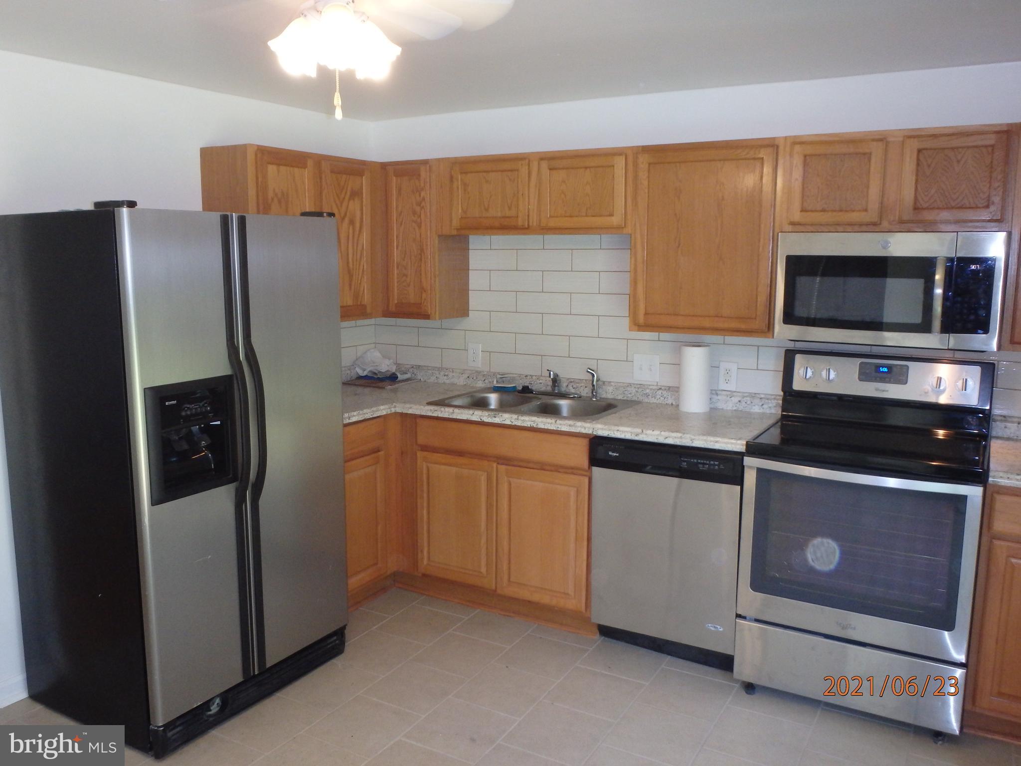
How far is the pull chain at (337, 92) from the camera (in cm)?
180.0
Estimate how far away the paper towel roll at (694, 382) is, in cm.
361.8
